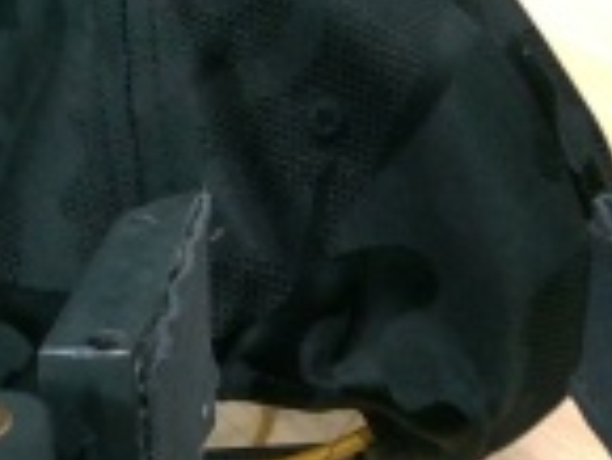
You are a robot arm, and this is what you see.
Along the viewing direction, how far away is the black cap at (230, 99)?
A) 25.2 cm
B) 16.3 cm
C) 10.6 cm
D) 6.9 cm
Answer: B)
Say the depth of pixel (204, 183).
A) 16.0 cm
B) 9.3 cm
Answer: A)
what depth is pixel (453, 259) at
A) 26.0 cm
B) 17.8 cm
Answer: B)
Is the distance from the camera to pixel (419, 255) greater than the distance to pixel (601, 18)?
A) No
B) Yes
Answer: A)
Find the depth of pixel (445, 23).
A) 11.4 cm
B) 17.2 cm
C) 25.7 cm
D) 7.6 cm
Answer: B)
Not the pixel distance, the real one: how far is pixel (462, 352) from the black cap at (230, 99)?
A) 2.2 cm
B) 6.8 cm
C) 3.8 cm
Answer: B)
So how far away from us is pixel (517, 242) in this picture?
A) 10.2 cm
B) 31.0 cm
C) 17.8 cm
Answer: C)
How far is pixel (462, 352) from me, looking through this camera?
A) 18.3 cm
B) 72.8 cm
C) 36.5 cm
Answer: A)
